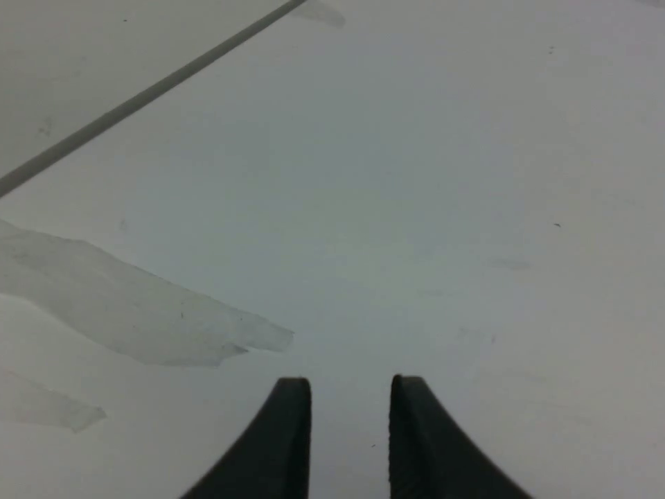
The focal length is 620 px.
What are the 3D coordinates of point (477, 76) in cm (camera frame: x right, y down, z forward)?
(10.8, -12.9, 46.9)

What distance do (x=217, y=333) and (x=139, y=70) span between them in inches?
9.38

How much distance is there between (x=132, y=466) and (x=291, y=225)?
0.478ft

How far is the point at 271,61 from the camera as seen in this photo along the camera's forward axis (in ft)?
1.496

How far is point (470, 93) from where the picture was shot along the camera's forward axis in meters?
0.448

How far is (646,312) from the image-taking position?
1.004 ft

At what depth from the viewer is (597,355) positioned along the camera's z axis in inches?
11.14

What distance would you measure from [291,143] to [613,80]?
27.0 cm

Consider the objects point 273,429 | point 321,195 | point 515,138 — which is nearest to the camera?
point 273,429

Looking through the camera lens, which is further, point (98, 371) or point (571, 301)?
point (571, 301)

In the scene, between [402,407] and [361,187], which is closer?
[402,407]

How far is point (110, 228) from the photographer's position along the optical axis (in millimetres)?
310

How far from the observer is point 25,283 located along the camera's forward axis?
0.915ft

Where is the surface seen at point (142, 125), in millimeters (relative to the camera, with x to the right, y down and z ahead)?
(-115, -75, 379)

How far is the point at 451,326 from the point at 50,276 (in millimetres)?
184

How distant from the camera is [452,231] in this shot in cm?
33.6

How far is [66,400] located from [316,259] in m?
0.129

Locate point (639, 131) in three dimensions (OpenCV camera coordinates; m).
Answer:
(0.210, -0.081, 0.433)

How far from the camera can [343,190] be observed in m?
0.352

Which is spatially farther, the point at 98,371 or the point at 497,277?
the point at 497,277

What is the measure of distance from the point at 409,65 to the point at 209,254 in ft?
0.813

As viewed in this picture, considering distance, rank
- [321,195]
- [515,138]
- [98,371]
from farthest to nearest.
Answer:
1. [515,138]
2. [321,195]
3. [98,371]

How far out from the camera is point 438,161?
1.252 ft
